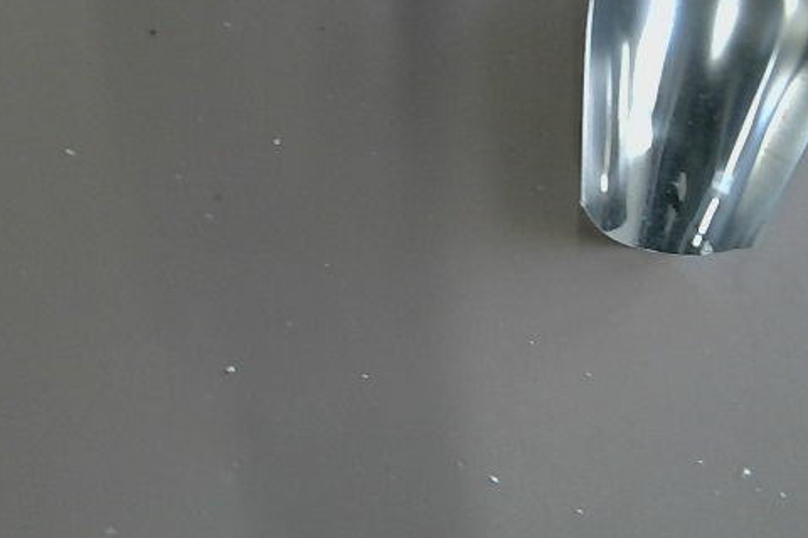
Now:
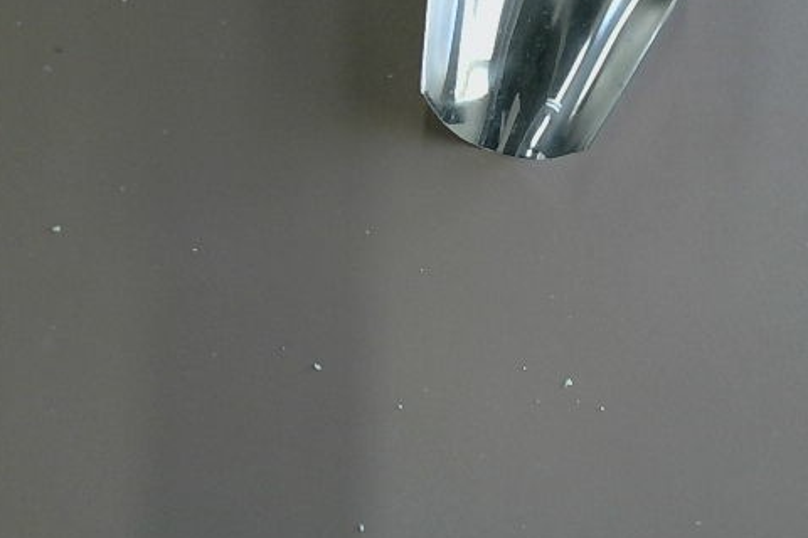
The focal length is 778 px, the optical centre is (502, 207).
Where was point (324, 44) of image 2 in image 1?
[473, 163]
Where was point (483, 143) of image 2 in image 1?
[641, 244]
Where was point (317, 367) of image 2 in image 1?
[496, 480]
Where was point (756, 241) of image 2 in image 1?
out of view
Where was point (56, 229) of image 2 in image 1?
[230, 369]
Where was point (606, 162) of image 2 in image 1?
[764, 249]
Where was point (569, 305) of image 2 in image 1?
[741, 395]
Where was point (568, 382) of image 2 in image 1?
[745, 472]
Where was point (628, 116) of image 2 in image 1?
[781, 202]
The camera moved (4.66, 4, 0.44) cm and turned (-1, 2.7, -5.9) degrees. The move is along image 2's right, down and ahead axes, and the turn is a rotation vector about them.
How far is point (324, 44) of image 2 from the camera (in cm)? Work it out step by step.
Same point in image 1: (473, 163)
Lens distortion: small
With the camera's turn undone = (473, 163) rotated by (1, -2.7, 5.9) degrees = (442, 145)
Shift in x = 442 - 324 = 118 px
Pixels from centre = 442 - 502 = -60 px
Depth = (focal length * move right - pixels from centre * move ahead) / shift = (778 * 4.66 - (-60) * 0.44) / 118 = (3625.48 - (-26.4)) / 118 = 3651.88 / 118 = 30.9 cm
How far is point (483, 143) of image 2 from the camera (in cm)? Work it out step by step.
Same point in image 1: (641, 244)
Lens distortion: small
With the camera's turn undone = (641, 244) rotated by (1, -2.7, 5.9) degrees = (600, 242)
Shift in x = 600 - 483 = 117 px
Pixels from centre = 600 - 502 = 98 px
Depth = (focal length * move right - pixels from centre * move ahead) / shift = (778 * 4.66 - 98 * 0.44) / 117 = (3625.48 - 43.12) / 117 = 3582.36 / 117 = 30.6 cm
